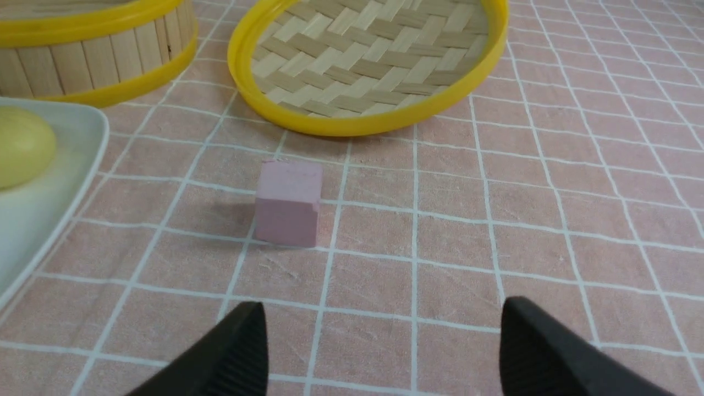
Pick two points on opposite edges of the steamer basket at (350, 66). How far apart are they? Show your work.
Actual size ≈ 20.6 cm
Opposite edges: (230, 68), (492, 68)
Apparent size = 492 − 230 = 262 px
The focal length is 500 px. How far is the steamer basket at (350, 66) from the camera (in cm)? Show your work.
Depth = focal length × actual size / apparent size = 500 × 20.6 / 262 = 39.3 cm
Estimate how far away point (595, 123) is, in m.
0.419
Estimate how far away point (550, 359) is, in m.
0.091
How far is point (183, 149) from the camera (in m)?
0.341
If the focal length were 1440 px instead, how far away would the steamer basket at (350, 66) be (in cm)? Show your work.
Depth = focal length × actual size / apparent size = 1440 × 20.6 / 262 = 113.2 cm
